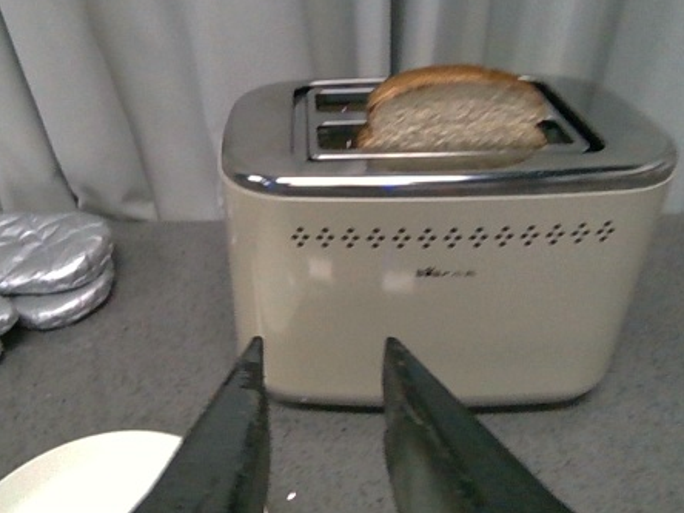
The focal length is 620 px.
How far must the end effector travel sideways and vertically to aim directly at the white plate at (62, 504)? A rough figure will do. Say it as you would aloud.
left by twelve centimetres, down by twenty-five centimetres

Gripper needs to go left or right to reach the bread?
right

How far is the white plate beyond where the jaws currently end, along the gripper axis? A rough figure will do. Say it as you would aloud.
fifteen centimetres

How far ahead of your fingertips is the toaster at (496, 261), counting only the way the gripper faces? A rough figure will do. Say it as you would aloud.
twenty centimetres

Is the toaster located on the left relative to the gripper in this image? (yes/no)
no

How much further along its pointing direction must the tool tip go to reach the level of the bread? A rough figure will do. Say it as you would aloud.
twenty-four centimetres

